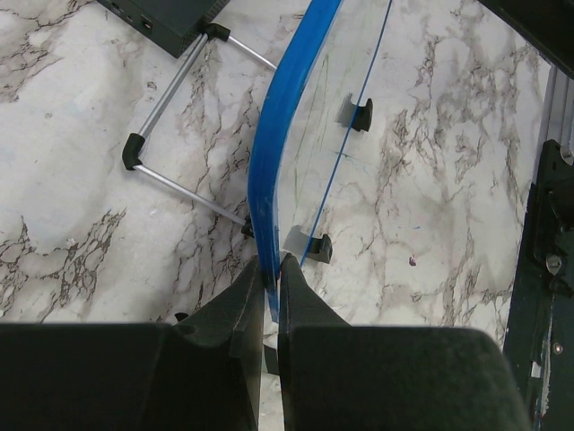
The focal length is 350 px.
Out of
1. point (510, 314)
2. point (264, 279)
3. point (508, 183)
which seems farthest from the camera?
point (508, 183)

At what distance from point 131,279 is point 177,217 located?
5.3cm

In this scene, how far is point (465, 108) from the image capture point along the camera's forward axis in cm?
43.3

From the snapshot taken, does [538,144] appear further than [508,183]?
Yes

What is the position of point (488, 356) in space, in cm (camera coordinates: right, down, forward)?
(1.8, 1.2, 3.1)

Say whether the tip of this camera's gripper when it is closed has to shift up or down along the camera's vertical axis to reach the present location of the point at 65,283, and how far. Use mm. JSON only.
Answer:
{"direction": "down", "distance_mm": 21}

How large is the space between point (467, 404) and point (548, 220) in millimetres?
513

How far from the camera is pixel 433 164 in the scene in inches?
15.09

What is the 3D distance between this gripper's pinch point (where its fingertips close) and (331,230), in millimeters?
164

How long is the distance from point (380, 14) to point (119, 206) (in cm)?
36.3

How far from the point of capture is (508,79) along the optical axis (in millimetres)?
494

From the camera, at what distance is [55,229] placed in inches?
8.70

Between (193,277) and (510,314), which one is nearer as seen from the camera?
(193,277)

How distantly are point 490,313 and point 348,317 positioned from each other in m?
0.177

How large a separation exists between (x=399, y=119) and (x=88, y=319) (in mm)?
338

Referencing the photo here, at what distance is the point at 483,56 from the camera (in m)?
0.481

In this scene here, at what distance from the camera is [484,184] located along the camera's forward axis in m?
0.413

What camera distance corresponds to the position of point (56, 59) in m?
0.246

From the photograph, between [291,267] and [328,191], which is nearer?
[291,267]

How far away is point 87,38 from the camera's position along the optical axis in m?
0.259

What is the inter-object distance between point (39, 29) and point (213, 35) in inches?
5.00

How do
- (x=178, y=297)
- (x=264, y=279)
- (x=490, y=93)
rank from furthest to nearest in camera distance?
(x=490, y=93), (x=178, y=297), (x=264, y=279)

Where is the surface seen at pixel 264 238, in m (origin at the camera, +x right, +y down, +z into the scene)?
(-0.007, 0.005, 0.098)

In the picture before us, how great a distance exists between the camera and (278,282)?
0.129m

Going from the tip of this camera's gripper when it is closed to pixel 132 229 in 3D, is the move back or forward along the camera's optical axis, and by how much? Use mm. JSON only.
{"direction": "forward", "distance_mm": 91}

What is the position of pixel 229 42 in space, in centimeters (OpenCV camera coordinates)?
(-5.4, -15.7, 31.0)

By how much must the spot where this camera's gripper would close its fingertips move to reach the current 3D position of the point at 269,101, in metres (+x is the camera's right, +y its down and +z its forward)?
(0.002, -0.045, -0.072)
